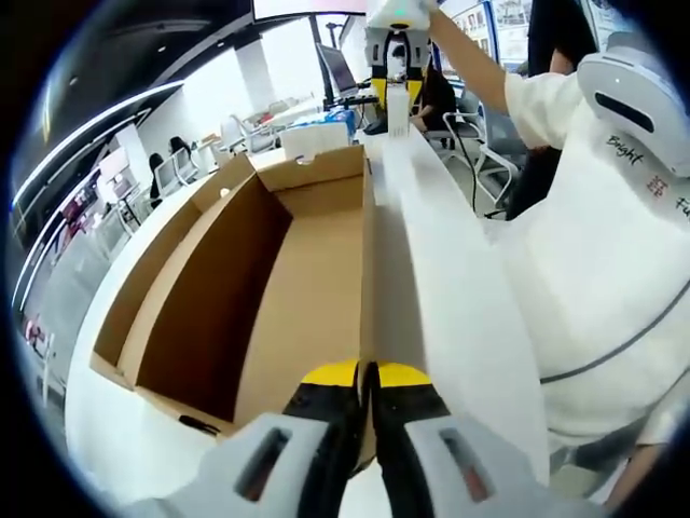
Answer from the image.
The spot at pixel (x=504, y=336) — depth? 0.158m
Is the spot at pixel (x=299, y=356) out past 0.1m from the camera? yes
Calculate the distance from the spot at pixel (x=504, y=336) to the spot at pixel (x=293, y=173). 0.298m
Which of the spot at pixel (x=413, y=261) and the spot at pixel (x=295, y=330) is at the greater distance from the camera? the spot at pixel (x=413, y=261)
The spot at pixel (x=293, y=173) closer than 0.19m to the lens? no
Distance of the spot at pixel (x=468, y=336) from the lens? 0.166m
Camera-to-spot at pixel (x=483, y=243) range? 0.233m
